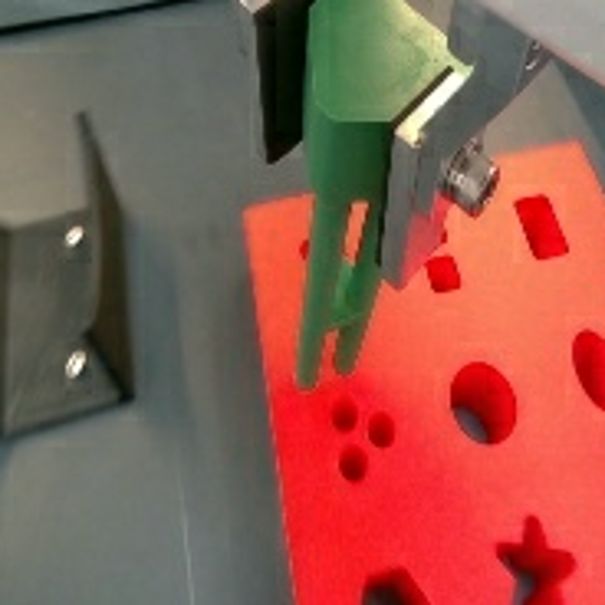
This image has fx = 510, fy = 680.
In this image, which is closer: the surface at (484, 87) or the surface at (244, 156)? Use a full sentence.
Comparing how far the surface at (484, 87) and the surface at (244, 156) are from the camera, the nearer is the surface at (484, 87).
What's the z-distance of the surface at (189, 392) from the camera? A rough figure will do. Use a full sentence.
The surface at (189, 392) has a depth from the camera of 13 inches.
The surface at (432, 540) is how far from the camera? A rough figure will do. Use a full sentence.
The surface at (432, 540) has a depth from the camera of 10 inches.
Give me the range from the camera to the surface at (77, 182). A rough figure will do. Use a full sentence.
The estimated depth of the surface at (77, 182) from the camera is 16 inches.
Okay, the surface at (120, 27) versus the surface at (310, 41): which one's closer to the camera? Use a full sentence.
The surface at (120, 27) and the surface at (310, 41) differ in depth, and the closer of them is the surface at (310, 41).
